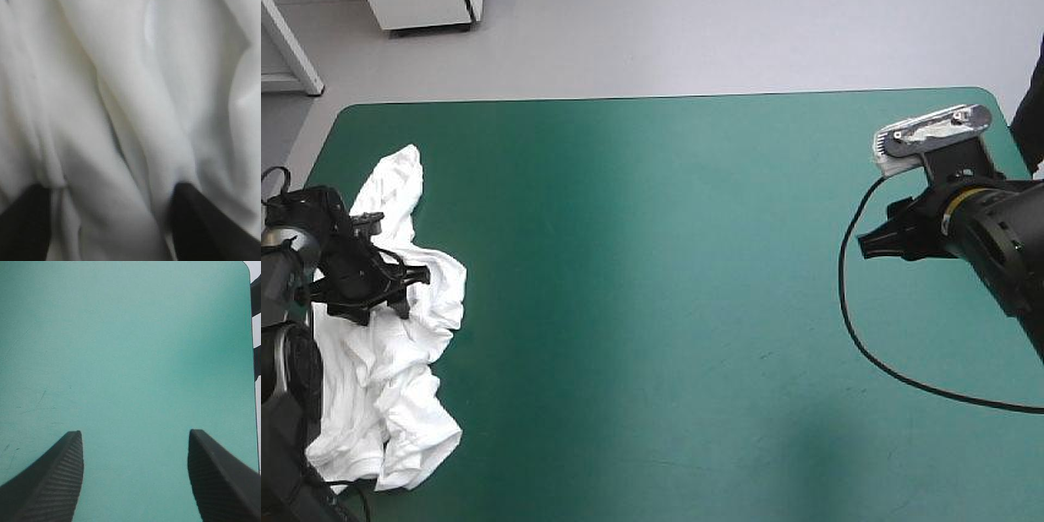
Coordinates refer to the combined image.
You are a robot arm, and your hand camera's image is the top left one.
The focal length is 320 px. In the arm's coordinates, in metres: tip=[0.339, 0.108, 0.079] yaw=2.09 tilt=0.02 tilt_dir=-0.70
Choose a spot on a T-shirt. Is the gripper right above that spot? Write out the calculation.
T-shirt: at (113, 111)
Going straight down, the gripper lands at: (115, 206)
Offset right in the image ≈ 0.001 m
Offset up in the image ≈ 0.038 m
Image right, in the arm's axes = (cos(yaw), sin(yaw)) = (cos(2.09), sin(2.09)) = (-0.496, 0.868)
Image up, in the arm's axes = (-sin(yaw), cos(yaw)) = (-0.868, -0.496)
Move = offset right · image right + offset up · image up = 0.001 · (-0.496, 0.868) + 0.038 · (-0.868, -0.496) = (-0.033, -0.018) m
New position = tip + move = (0.339, 0.108) + (-0.033, -0.018) = (0.306, 0.090) m
Distance to move = √((-0.033)² + (-0.018)²) = 0.038 m
Lined up (within 0.02 m)? 0.038 ≥ 0.02, so no
